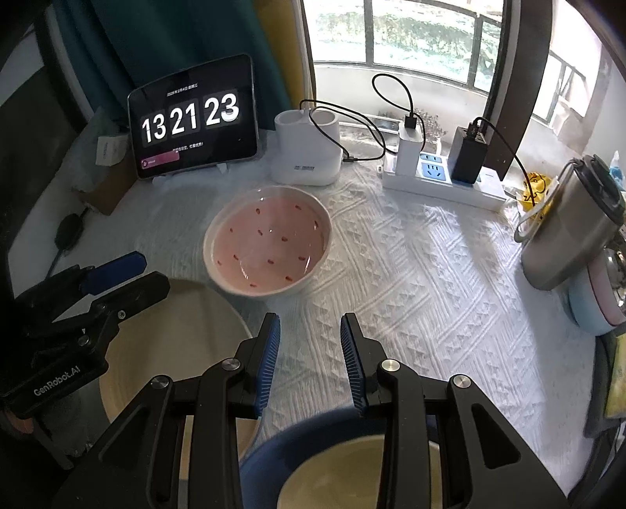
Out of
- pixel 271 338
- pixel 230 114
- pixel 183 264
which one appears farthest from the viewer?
pixel 230 114

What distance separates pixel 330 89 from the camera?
1.44 m

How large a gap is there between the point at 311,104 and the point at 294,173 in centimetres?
10.9

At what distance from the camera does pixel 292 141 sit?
0.30 meters

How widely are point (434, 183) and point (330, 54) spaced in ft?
5.77

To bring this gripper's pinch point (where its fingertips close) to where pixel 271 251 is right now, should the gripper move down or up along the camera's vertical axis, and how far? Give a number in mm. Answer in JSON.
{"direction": "up", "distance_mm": 41}

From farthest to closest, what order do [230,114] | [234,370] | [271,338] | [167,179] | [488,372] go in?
[167,179]
[230,114]
[488,372]
[271,338]
[234,370]

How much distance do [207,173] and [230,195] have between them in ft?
0.26

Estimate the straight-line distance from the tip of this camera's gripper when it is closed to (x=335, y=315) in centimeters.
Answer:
9.8

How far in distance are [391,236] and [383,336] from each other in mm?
114

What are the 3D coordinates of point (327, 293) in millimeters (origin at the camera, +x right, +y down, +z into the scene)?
(17, 37, 235)

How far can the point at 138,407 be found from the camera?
4.9 cm

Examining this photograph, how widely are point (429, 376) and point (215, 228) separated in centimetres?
24.8

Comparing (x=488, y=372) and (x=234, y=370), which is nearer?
(x=234, y=370)

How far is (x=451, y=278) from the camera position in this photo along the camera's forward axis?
0.23m

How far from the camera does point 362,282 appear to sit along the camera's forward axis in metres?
0.24

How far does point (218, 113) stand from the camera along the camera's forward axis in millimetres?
304

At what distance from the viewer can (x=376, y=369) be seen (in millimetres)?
77

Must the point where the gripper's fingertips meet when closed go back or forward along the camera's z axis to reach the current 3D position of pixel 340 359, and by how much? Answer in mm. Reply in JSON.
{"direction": "forward", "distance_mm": 70}

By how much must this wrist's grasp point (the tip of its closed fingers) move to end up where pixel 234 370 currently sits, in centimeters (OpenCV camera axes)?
(-2.7, 0.3, -5.5)

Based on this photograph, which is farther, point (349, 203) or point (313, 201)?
point (349, 203)

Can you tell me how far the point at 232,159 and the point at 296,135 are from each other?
0.371 feet

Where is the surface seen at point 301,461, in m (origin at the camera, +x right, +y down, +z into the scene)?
(-0.005, 0.121, 0.104)

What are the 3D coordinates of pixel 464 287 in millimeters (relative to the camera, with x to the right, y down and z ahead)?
(166, 35, 219)

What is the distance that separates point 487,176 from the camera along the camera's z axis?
0.886 ft

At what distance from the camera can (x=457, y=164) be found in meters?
0.25

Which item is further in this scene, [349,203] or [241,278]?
[349,203]
